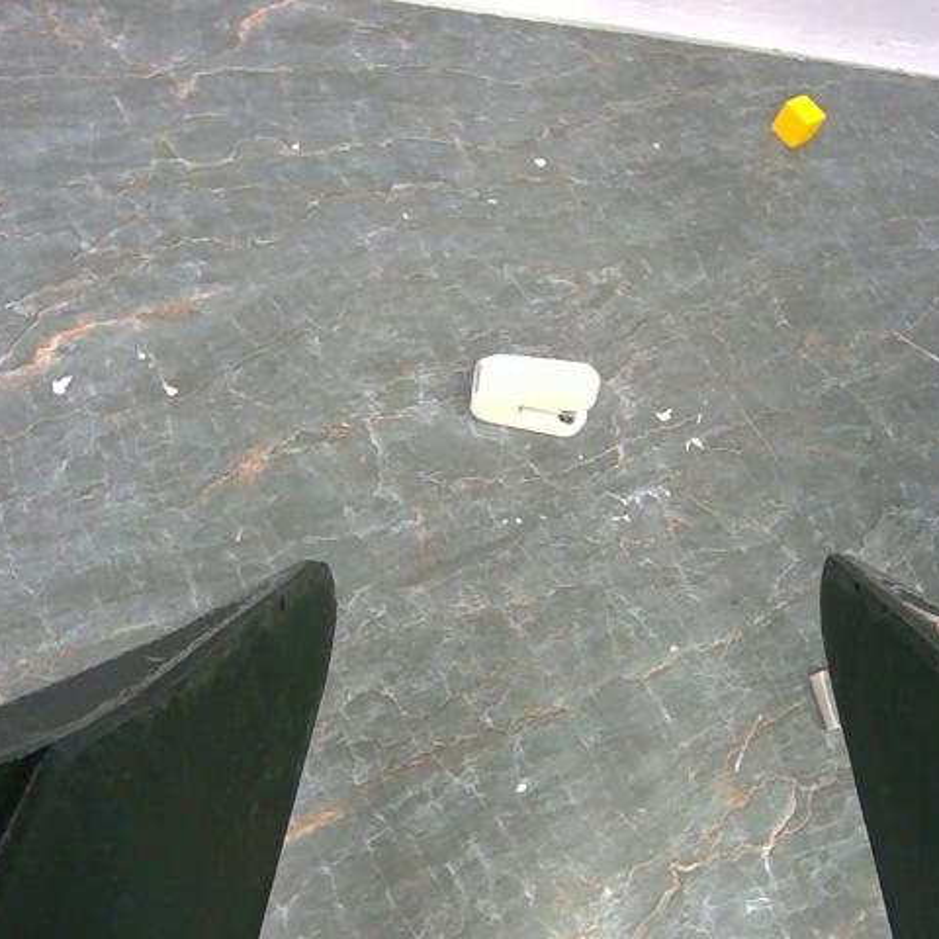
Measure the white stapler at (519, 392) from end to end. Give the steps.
True size ≈ 6.4 cm
Opposite edges: (472, 385), (592, 403)
Size in pixels = √((592 − 472)² + (403 − 385)²) = 121 px
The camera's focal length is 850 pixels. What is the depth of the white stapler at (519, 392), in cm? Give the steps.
Depth = focal length × true size / size in pixels = 850 × 6.4 / 121 = 45.0 cm
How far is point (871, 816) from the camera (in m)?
0.12
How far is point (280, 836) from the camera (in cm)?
12.4
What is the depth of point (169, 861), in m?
0.09
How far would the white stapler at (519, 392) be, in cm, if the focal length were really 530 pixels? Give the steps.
Depth = focal length × true size / size in pixels = 530 × 6.4 / 121 = 28.0 cm
